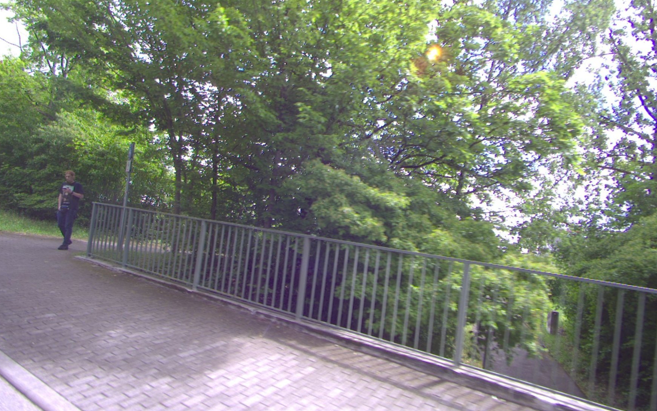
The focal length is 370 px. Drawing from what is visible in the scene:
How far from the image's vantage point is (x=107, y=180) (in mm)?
13350

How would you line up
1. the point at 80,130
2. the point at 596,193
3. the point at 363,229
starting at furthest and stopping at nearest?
1. the point at 596,193
2. the point at 80,130
3. the point at 363,229

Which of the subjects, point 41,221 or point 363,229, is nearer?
point 363,229

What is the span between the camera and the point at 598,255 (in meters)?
13.7

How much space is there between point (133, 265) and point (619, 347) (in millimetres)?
14045

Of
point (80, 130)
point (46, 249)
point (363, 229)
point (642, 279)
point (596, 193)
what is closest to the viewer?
point (363, 229)

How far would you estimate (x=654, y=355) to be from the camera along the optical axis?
33.2 feet

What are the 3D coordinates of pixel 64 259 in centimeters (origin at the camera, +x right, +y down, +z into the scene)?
(-523, 103, 732)

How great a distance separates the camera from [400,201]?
4995mm

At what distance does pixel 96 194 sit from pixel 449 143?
41.9 feet

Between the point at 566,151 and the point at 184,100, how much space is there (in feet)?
21.6

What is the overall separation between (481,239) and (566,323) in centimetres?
1436

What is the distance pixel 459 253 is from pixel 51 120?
669 inches

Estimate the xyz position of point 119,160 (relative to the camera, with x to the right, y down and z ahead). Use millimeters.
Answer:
(-7312, -1512, 13001)

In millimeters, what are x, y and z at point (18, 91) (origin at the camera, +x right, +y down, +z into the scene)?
(-9971, -3533, 12057)

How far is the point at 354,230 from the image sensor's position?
487cm

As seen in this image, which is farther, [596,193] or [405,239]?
[596,193]

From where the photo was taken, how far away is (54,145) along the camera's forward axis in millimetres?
12466

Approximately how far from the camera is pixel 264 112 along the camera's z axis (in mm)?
5371

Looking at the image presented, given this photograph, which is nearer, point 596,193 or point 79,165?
point 79,165

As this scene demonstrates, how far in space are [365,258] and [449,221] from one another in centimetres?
235

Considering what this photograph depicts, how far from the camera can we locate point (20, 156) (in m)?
12.9

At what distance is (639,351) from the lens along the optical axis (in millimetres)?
11429
